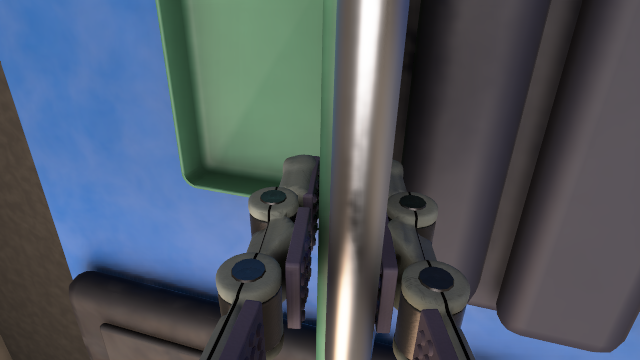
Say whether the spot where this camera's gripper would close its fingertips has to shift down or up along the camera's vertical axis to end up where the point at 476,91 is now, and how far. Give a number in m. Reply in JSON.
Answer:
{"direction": "up", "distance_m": 0.046}

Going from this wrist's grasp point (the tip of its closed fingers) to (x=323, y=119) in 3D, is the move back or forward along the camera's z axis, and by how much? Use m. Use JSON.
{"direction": "back", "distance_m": 0.036}

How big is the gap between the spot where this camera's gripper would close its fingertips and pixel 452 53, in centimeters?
8.0

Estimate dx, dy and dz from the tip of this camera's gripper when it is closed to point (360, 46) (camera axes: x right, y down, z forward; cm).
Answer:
(-0.1, -3.1, -7.2)

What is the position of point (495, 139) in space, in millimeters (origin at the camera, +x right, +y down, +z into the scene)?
(75, -17, 177)

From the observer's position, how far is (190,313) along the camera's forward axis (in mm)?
345

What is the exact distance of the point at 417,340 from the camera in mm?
90

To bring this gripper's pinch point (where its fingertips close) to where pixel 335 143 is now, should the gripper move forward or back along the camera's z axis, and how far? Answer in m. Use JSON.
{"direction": "back", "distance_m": 0.061}

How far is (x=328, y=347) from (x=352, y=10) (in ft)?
0.256

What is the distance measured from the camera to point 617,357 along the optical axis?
0.275m

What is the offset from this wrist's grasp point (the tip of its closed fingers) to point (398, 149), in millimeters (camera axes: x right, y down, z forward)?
(37, -27, 93)

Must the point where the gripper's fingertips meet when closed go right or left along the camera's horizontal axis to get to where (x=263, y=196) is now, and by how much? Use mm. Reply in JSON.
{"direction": "left", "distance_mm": 24}

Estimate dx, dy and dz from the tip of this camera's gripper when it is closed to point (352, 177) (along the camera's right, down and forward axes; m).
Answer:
(-0.001, -0.010, -0.061)

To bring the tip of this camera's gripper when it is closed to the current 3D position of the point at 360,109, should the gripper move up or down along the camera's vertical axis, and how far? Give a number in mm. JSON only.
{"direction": "up", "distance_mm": 22}

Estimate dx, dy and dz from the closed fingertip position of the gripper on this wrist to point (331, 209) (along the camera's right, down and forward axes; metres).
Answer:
(-0.005, -0.004, -0.053)

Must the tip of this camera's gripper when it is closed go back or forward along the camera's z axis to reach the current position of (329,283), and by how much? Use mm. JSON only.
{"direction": "back", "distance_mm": 45}

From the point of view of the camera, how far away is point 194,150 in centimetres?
28.6

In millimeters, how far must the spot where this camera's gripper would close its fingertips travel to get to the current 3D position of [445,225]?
81
